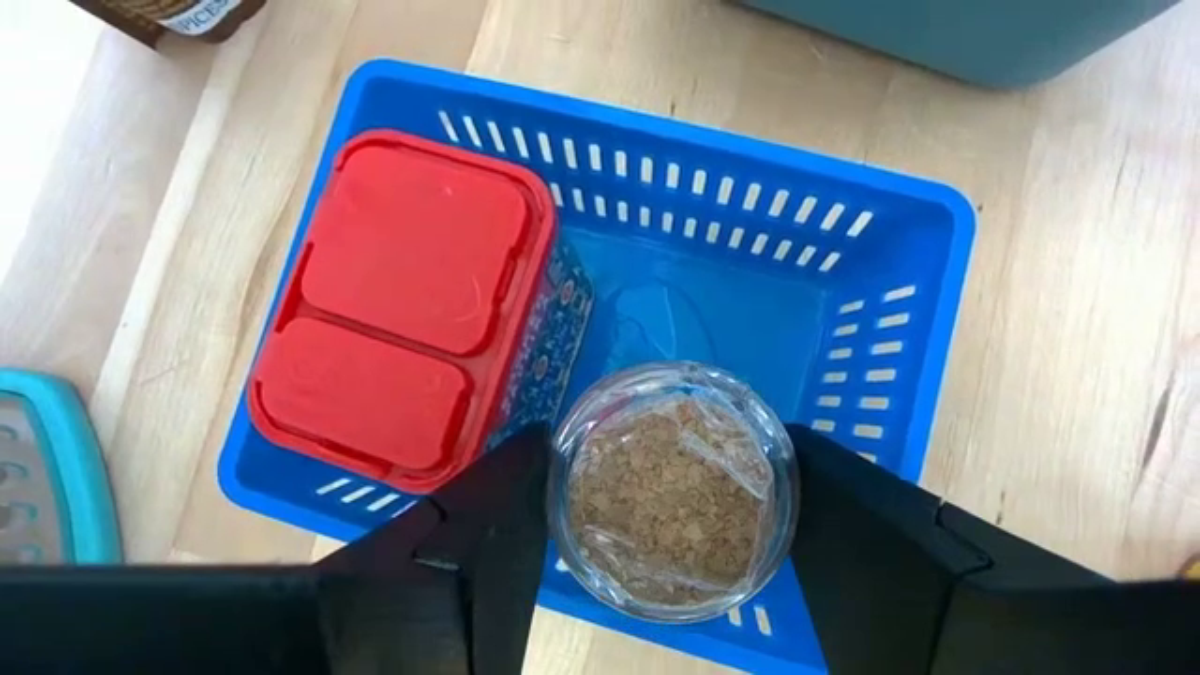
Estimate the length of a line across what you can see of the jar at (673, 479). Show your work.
Actual span ~ 3.9 cm
Opposite edges: (673, 362), (673, 621)
Span in pixels = 621 - 362 = 259 px
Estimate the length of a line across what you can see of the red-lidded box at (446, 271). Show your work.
Actual span ~ 6.3 cm
Opposite edges: (373, 476), (488, 157)
Span in pixels = sqrt((488 - 373)**2 + (476 - 157)**2) = 339 px
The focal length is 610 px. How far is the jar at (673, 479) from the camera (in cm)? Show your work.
Distance from the camera = focal length * actual span / span in pixels = 610 * 3.9 / 259 = 9.2 cm
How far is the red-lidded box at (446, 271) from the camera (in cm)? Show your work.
Distance from the camera = focal length * actual span / span in pixels = 610 * 6.3 / 339 = 11.3 cm
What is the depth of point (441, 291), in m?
0.112
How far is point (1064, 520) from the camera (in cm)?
17.7
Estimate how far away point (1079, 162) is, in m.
0.189
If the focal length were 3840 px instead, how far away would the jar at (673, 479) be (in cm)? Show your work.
Distance from the camera = focal length * actual span / span in pixels = 3840 * 3.9 / 259 = 57.8 cm
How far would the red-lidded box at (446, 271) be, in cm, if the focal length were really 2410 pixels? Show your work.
Distance from the camera = focal length * actual span / span in pixels = 2410 * 6.3 / 339 = 44.8 cm
